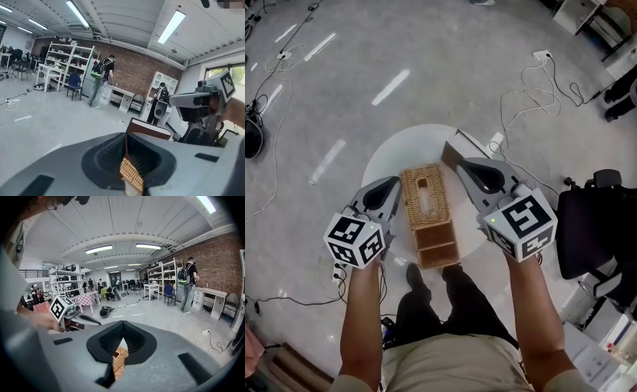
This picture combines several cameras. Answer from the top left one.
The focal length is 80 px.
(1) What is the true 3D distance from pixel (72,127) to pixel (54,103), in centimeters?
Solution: roughly 100.4 cm
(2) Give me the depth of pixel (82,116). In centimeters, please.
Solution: Approximately 170.2 cm.
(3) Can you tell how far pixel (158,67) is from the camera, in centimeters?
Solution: Depth: 304.4 cm.
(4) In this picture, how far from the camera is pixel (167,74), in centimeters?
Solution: Close to 304.5 cm.
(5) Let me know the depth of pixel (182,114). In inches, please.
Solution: Maybe 6.9 in.
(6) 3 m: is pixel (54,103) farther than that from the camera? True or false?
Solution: false
